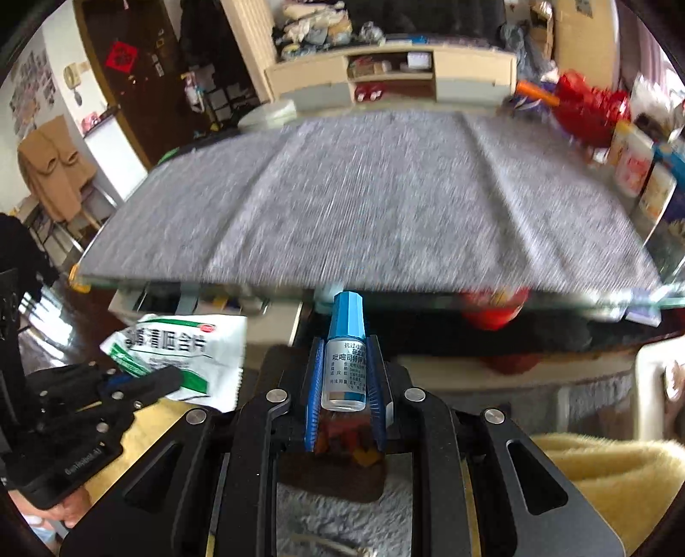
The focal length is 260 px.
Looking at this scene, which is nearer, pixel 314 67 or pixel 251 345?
pixel 251 345

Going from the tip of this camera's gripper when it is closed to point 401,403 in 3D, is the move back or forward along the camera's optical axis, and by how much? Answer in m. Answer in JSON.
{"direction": "back", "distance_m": 0.051}

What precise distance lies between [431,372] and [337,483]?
0.943ft

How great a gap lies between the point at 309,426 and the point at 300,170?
340 millimetres

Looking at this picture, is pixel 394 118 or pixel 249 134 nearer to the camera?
pixel 394 118

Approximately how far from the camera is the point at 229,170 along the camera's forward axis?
405mm

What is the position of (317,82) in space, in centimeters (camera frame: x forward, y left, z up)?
(125.8, 15.2, 120.6)

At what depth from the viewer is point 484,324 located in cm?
32.8

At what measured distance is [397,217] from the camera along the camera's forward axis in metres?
0.25

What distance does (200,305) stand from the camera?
0.45m

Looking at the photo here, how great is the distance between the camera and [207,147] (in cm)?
54.3

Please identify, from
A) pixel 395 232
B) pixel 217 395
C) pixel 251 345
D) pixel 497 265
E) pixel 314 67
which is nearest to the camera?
pixel 217 395

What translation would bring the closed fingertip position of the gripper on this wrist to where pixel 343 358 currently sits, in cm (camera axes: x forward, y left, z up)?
(-1.9, 0.0, 0.4)

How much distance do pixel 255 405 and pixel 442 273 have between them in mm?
171

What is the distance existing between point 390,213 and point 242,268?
15.6 cm

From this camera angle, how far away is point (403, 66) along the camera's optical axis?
45.61 inches

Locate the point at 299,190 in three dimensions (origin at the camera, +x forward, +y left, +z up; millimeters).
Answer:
(310, 52, 113)

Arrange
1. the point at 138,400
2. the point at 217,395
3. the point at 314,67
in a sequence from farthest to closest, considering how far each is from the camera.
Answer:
the point at 314,67 > the point at 217,395 > the point at 138,400

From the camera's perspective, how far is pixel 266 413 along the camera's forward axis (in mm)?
72

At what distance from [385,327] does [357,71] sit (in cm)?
156.4

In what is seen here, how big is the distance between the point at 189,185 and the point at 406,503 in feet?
2.45

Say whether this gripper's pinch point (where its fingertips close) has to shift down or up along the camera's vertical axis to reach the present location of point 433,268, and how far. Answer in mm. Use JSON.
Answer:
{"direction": "up", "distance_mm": 48}

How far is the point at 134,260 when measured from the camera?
318 millimetres

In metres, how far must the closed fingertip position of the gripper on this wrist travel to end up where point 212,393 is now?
0.10

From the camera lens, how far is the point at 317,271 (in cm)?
22.6

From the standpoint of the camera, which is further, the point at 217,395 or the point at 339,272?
the point at 339,272

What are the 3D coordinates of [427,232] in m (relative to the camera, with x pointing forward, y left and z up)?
(0.229, -0.078, 0.045)
